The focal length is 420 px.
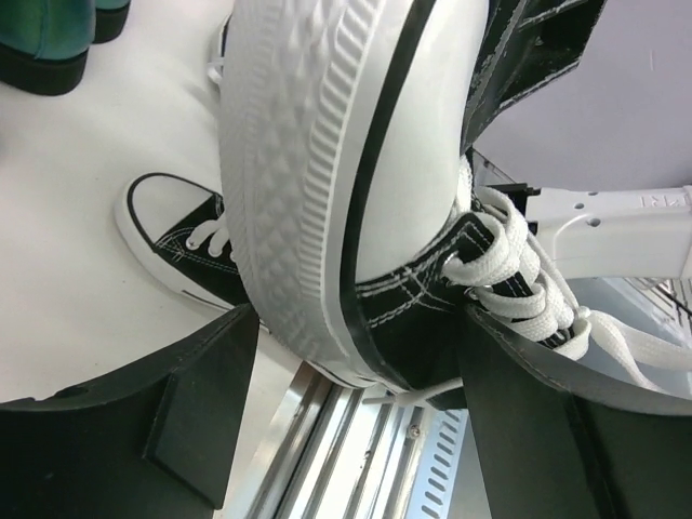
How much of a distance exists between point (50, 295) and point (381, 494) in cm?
28.1

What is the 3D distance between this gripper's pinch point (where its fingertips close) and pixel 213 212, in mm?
211

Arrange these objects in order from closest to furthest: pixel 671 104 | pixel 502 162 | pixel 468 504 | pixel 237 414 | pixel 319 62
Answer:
pixel 319 62 < pixel 237 414 < pixel 468 504 < pixel 671 104 < pixel 502 162

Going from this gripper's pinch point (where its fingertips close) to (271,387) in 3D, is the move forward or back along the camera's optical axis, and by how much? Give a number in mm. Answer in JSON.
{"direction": "forward", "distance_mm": 178}

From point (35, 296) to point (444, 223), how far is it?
28.8 centimetres

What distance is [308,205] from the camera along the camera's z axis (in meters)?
0.088

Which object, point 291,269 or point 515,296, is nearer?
point 291,269

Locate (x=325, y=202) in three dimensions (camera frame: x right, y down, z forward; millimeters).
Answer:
(-5, -12, 87)

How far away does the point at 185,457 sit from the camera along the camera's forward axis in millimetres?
88

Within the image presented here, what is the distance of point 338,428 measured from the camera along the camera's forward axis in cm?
34.2

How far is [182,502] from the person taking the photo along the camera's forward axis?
87 mm

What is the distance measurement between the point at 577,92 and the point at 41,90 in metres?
0.584

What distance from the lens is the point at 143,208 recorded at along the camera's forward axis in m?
0.306

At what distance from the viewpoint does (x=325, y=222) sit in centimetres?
8.9

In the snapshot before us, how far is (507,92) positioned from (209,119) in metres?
0.351

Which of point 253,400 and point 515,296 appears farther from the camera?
point 253,400

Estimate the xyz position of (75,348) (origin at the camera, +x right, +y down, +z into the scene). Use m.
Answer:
(-0.181, 0.058, 0.273)

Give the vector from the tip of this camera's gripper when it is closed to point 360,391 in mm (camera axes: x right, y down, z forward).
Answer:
(7, 95, 217)

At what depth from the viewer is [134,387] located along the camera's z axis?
76 mm

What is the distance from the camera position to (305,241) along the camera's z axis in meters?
0.093

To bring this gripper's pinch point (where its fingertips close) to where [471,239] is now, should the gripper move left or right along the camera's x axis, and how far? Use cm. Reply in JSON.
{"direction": "right", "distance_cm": 3.3}

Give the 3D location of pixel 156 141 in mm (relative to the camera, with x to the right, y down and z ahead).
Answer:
(-175, -107, 376)

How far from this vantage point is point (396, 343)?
12.7 centimetres

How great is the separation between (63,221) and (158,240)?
7.4 cm

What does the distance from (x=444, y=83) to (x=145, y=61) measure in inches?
16.84

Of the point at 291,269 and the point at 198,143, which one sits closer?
the point at 291,269

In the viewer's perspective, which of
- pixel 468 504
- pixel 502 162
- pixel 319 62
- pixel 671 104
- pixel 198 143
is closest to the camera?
pixel 319 62
